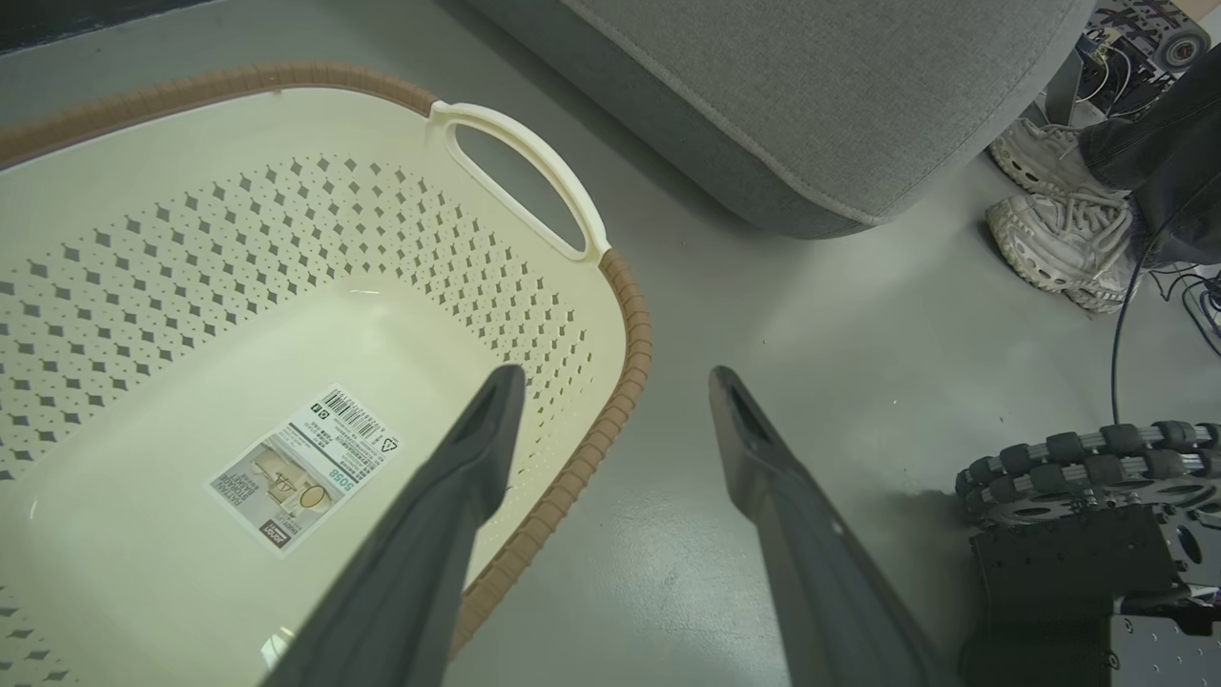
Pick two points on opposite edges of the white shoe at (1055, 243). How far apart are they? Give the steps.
Actual size ≈ 14.2 cm
Edge pixels: (1051, 291), (1061, 195)
Size in pixels = √((1061 − 1051)² + (291 − 195)²) = 97 px
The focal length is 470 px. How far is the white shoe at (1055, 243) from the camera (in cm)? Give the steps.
Depth = focal length × actual size ÷ size in pixels = 470 × 14.2 ÷ 97 = 68.8 cm
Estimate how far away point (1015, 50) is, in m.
0.271
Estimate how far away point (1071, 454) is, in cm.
31.6
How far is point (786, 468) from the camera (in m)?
0.089
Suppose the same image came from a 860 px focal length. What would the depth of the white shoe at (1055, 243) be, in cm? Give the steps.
Depth = focal length × actual size ÷ size in pixels = 860 × 14.2 ÷ 97 = 125.9 cm
